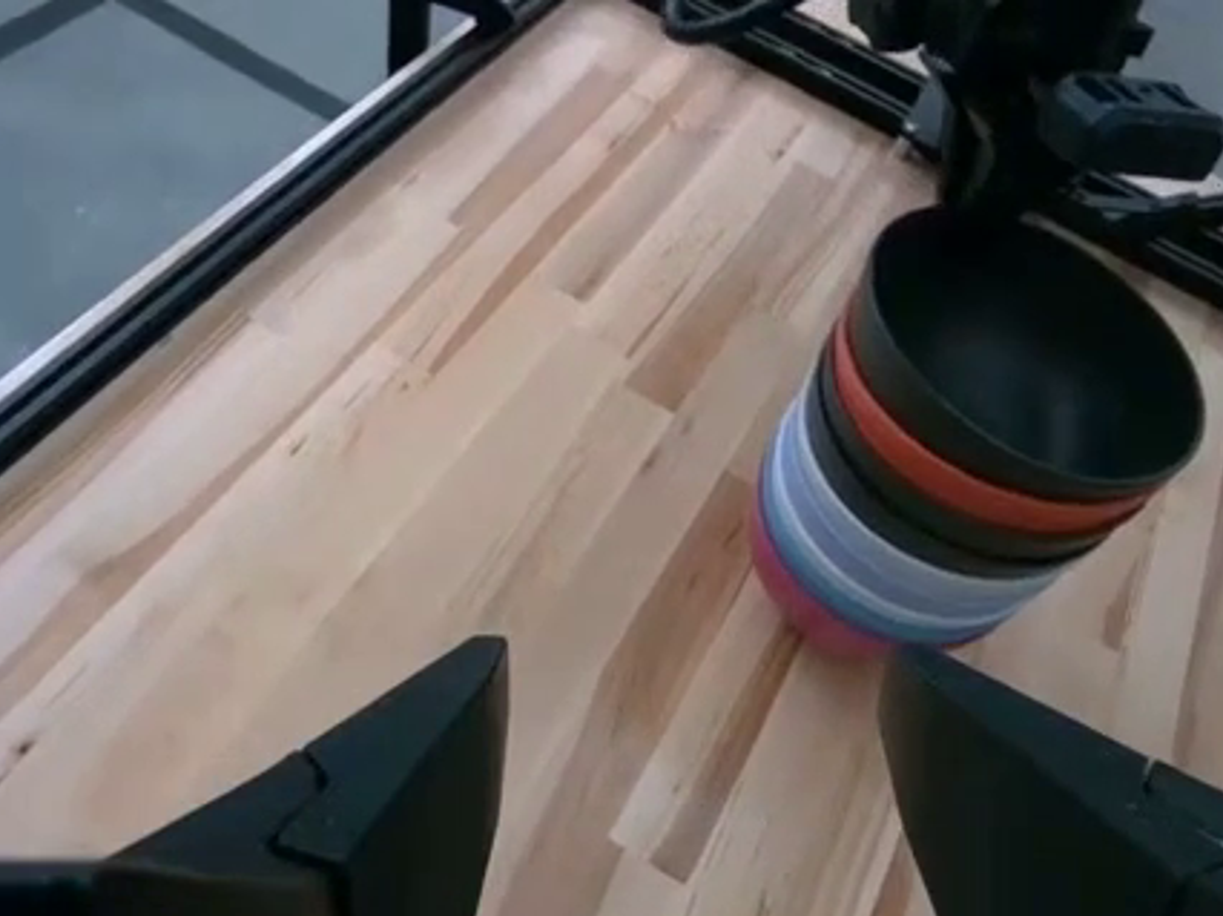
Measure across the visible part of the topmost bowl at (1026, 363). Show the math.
Physical size ≈ 15.2 cm
Edges: (855, 294), (1201, 426)
Size in the image = √((1201 - 855)² + (426 - 294)²) = 370 px
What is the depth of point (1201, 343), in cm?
74.7
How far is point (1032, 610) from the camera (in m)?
0.578
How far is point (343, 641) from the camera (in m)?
0.472
